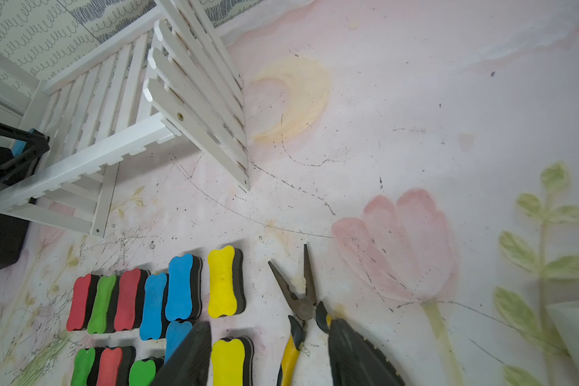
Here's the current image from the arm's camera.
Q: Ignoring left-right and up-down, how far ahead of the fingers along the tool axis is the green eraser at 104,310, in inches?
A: Still 6.1 inches.
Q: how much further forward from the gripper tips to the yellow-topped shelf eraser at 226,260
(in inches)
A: 5.8 inches from the fingertips.
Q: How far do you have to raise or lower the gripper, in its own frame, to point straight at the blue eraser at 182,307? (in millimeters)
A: The TCP, moving up or down in the end effector's frame to center on the blue eraser at 182,307, needs to go 137 millimeters down.
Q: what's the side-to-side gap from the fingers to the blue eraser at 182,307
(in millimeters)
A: About 101 millimeters to the left.
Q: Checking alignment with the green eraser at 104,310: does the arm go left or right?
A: Easy: left.
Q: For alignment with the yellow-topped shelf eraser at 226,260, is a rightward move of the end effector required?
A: no
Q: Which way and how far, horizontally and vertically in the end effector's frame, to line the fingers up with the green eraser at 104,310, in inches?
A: The alignment correction needed for the green eraser at 104,310 in the gripper frame is 8.9 inches to the left and 7.0 inches down.
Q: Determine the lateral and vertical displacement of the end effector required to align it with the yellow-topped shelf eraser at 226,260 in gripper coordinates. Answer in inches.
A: You'd move 1.9 inches to the left and 3.5 inches down.
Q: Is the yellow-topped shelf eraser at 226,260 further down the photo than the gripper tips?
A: No.
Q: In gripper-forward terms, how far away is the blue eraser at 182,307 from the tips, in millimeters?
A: About 127 millimeters along the axis.
